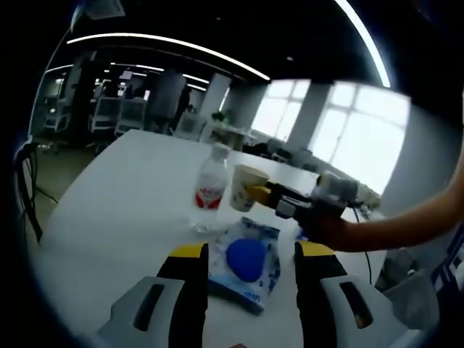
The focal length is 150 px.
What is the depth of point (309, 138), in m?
2.924
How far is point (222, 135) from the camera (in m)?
4.166
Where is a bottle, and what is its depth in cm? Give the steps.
Pixel: (212, 181)
Opposite edges: (195, 184), (223, 191)
Size in the image = sqrt((223 - 195)^2 + (191 - 184)^2) = 29 px
Physical size ≈ 5.1 cm
Depth = focal length * physical size / size in the image = 150 * 5.1 / 29 = 26.4 cm
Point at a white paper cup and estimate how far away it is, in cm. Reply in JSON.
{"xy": [247, 175], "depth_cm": 28.0}
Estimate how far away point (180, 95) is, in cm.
172.1
